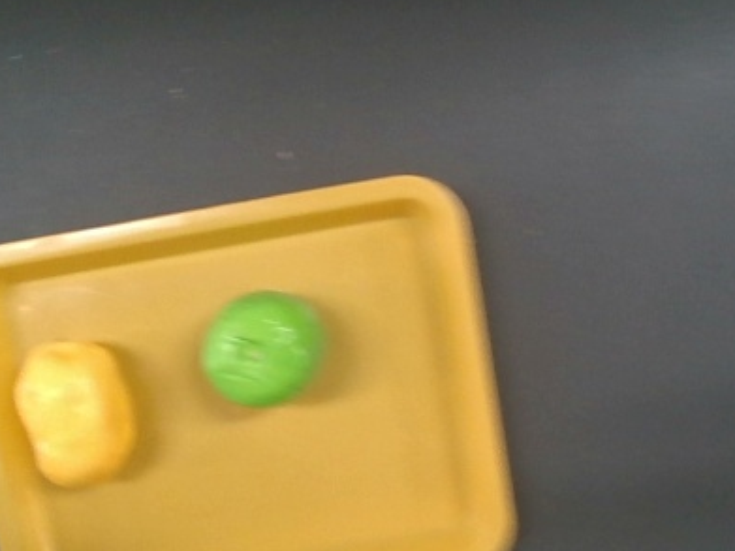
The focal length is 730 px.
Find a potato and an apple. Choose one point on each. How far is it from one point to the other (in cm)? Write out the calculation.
Potato: at (76, 410), depth ≈ 43.2 cm
Apple: at (264, 350), depth ≈ 42.0 cm
Gap across the image ≈ 12.0 cm
Depth gap = 43.2 - 42.0 = 1.2 cm
Total distance = √(gap across the image² + depth gap²) = √(12.0² + 1.2²) = 12.1 cm
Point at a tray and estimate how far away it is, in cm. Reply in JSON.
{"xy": [391, 510], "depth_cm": 49.9}
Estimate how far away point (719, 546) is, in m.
0.51
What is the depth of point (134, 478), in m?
0.49
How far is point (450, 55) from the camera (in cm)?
47.5
